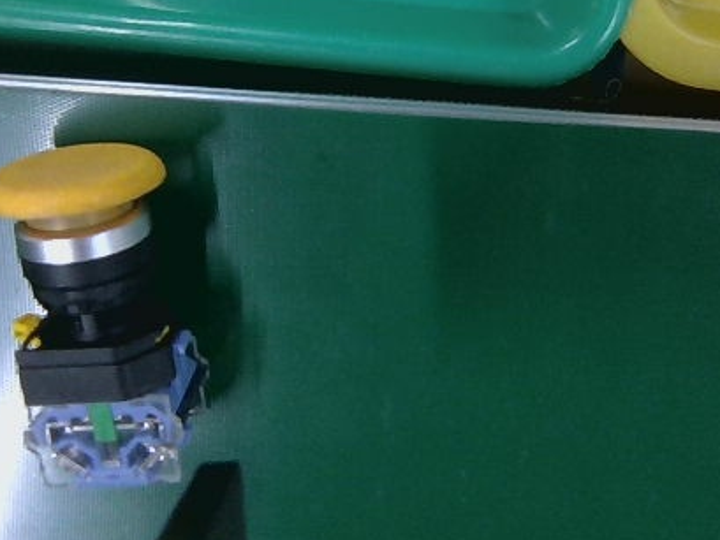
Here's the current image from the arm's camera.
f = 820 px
Would a move to the left bring the gripper in line with the yellow button located at <92, 176>? (Y/N)
Y.

Would you say the end effector should go up or down, in its camera view, to point directly at the yellow button located at <92, 176>?
Up.

How far away does the yellow button located at <92, 176> sit from the point where this was shot? No need to be exact. Don't use digits.
Eighteen centimetres.

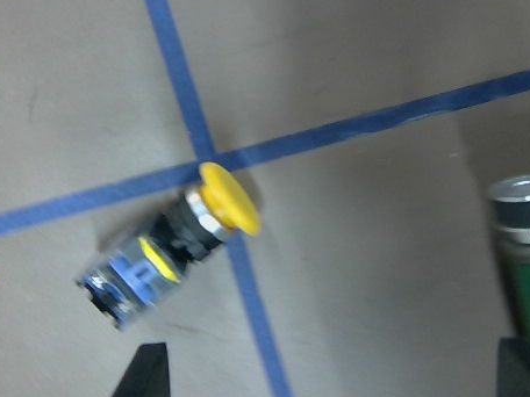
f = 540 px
Would a move to the left bring the gripper in line with the yellow button? (Y/N)
Y.

Would you say the end effector should go up or down, in its camera view, to point directly at the yellow button?
Up.

How far away does the yellow button sit from the point where this was shot? No need to be exact. Don't use digits.
Twenty-three centimetres.

